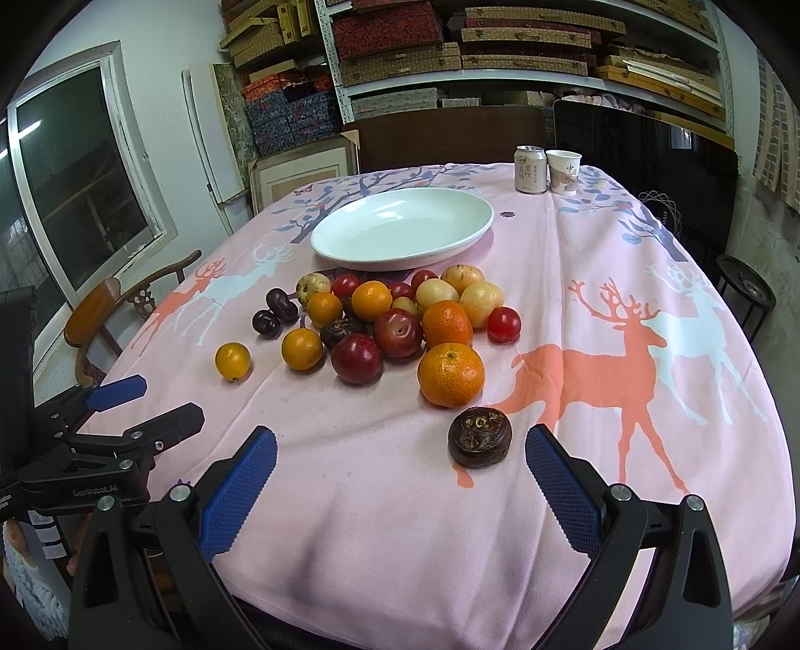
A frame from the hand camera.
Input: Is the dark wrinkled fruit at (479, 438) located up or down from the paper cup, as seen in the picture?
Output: down
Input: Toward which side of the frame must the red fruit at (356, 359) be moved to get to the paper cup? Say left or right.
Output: right
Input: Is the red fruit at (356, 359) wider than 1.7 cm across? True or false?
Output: true
